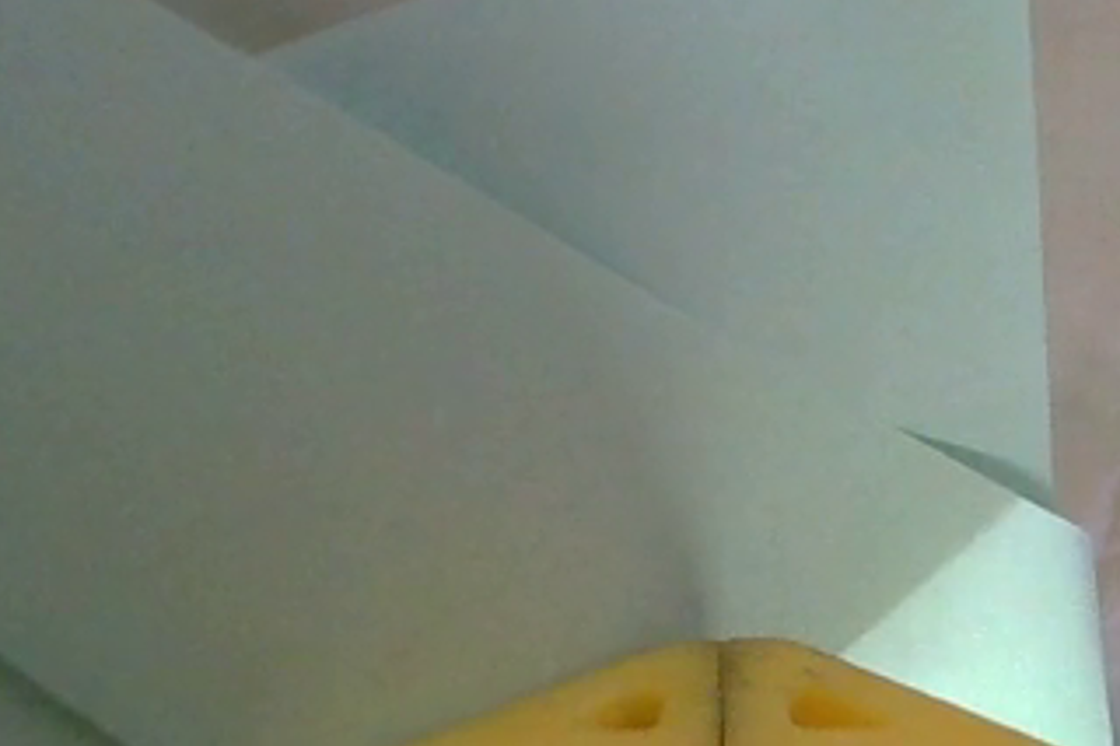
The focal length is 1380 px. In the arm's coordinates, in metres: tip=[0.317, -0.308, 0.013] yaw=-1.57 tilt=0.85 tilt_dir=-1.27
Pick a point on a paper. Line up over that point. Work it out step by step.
Paper: at (267, 439)
Spot straight below the gripper: (722, 621)
Offset right in the image ≈ -0.032 m
Offset up in the image ≈ 0.025 m
Image right, in the arm's axes = (cos(yaw), sin(yaw)) = (cos(-1.57), sin(-1.57)) = (0.001, -1.000)
Image up, in the arm's axes = (-sin(yaw), cos(yaw)) = (1.000, 0.001)
Move = offset right × image right + offset up × image up = -0.032 × (0.001, -1.000) + 0.025 × (1.000, 0.001) = (0.025, 0.032) m
New position = tip + move = (0.317, -0.308) + (0.025, 0.032) = (0.342, -0.276) m
Length of the move = √(0.025² + 0.032²) = 0.041 m
Already lined up (within 0.02 m)? 0.041 ≥ 0.02, so no
